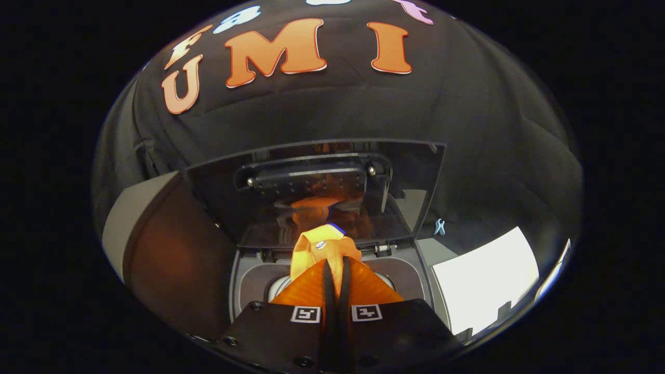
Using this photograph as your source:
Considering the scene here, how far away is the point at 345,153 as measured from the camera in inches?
6.54

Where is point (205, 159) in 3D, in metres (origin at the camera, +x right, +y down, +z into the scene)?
(-0.589, -0.178, 0.580)

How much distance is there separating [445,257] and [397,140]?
133.7 cm

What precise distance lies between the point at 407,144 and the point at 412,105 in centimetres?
52.6

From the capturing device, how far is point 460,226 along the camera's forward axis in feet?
3.171

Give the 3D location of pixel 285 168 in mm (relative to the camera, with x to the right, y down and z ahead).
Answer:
(-54, -31, 170)

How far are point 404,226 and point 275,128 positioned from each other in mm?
540

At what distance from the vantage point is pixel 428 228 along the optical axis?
108.7 cm

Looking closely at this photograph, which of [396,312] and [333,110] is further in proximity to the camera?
[333,110]

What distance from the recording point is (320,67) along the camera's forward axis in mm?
398

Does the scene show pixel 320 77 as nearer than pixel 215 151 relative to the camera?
Yes

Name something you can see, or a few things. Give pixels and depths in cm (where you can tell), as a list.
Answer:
- cloth (319, 249)
- washing machine (249, 283): 25.3 cm

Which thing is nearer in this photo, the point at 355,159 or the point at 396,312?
the point at 396,312

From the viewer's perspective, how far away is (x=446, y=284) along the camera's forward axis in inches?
10.47

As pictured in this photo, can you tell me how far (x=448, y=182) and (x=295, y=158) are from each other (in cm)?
91.8

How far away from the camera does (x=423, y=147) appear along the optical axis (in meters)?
0.172

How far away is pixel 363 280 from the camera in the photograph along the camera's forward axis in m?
0.099

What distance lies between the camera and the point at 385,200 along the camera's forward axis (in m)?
0.225
